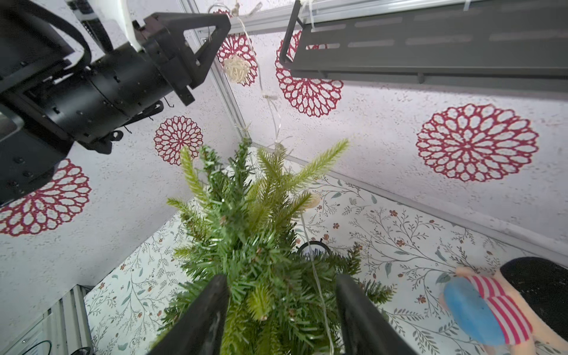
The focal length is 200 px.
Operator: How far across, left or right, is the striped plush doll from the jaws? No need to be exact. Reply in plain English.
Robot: Roughly 330 mm right for the striped plush doll.
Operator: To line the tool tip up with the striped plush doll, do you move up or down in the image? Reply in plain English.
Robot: The gripper should go down.
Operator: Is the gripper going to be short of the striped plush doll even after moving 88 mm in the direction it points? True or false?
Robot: True.
